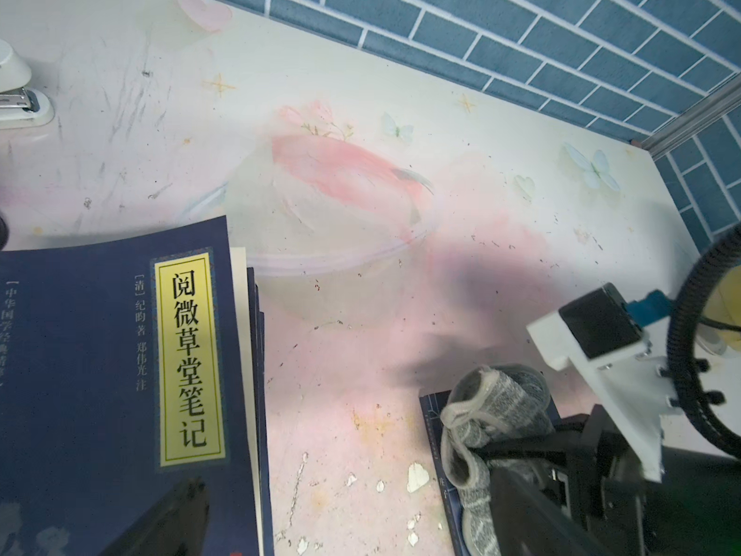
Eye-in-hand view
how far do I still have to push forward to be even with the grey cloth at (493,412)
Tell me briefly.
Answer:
About 9.0 cm.
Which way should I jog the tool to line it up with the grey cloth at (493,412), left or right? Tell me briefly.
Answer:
The grey cloth at (493,412)? right.
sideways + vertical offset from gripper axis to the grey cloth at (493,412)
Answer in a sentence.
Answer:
Move 9.5 cm right and 6.8 cm down.
